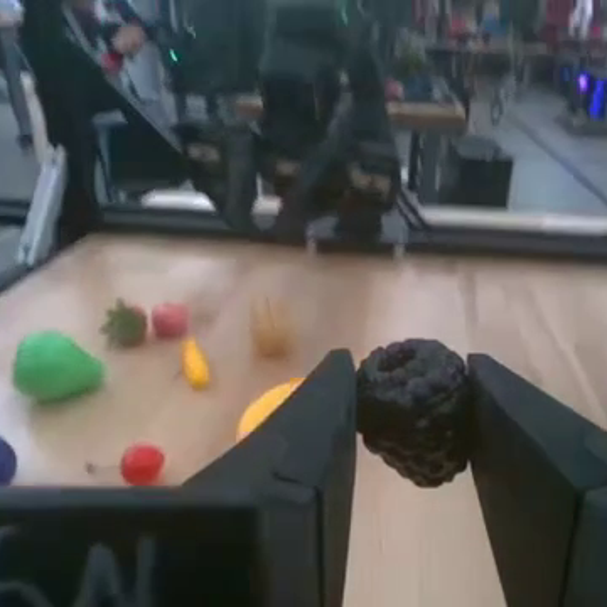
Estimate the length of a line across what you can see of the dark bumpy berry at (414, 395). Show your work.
Physical size: about 2.6 cm
Edge pixels: (411, 480), (417, 339)
Size in pixels = sqrt((417 - 411)^2 + (480 - 339)^2) = 141 px
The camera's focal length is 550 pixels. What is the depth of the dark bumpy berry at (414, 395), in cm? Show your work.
Depth = focal length * physical size / size in pixels = 550 * 2.6 / 141 = 10.1 cm
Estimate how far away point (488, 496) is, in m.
0.089
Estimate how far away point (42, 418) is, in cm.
38.9
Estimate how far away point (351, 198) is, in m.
0.456
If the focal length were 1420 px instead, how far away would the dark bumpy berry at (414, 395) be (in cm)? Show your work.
Depth = focal length * physical size / size in pixels = 1420 * 2.6 / 141 = 26.2 cm
